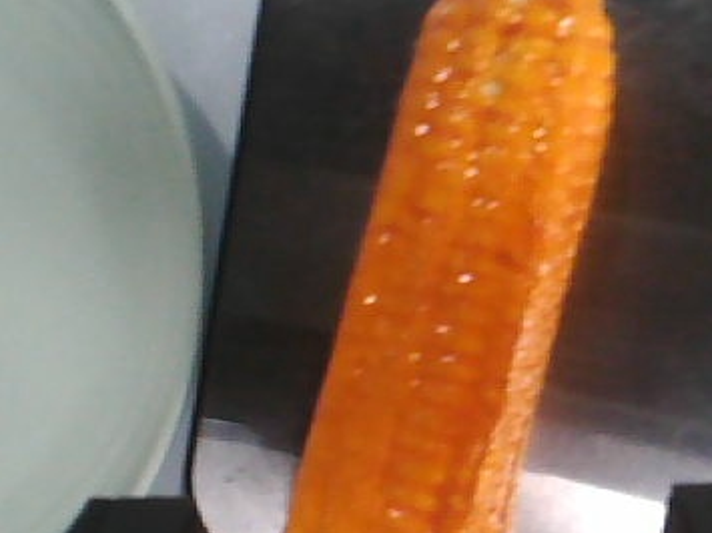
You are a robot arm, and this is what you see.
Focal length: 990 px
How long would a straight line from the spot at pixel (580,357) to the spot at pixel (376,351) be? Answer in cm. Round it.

5cm

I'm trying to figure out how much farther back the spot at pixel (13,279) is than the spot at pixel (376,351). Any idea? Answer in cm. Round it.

9cm

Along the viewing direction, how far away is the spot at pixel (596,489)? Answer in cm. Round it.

19cm

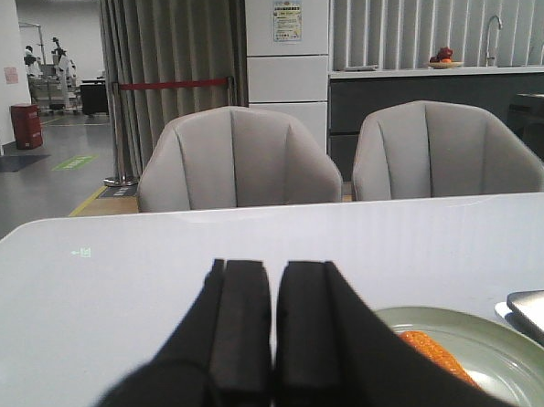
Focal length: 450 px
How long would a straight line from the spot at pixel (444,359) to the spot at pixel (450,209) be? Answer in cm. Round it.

55cm

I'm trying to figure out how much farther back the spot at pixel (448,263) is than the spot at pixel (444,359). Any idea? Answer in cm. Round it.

28cm

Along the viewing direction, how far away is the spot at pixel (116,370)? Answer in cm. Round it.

43cm

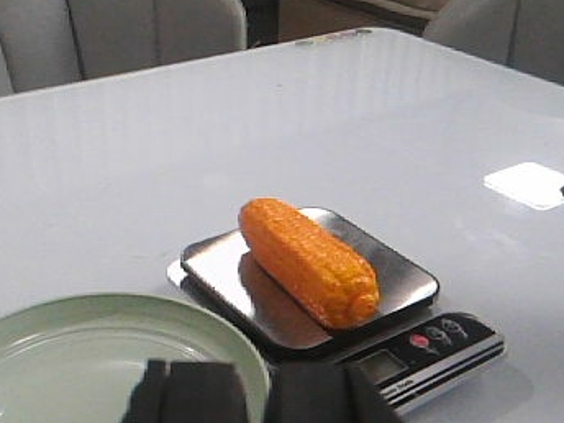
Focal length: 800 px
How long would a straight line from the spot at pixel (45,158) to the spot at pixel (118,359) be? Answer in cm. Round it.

34cm

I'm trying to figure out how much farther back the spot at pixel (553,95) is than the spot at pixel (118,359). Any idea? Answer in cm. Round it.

49cm

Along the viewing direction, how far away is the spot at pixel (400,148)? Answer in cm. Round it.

83cm

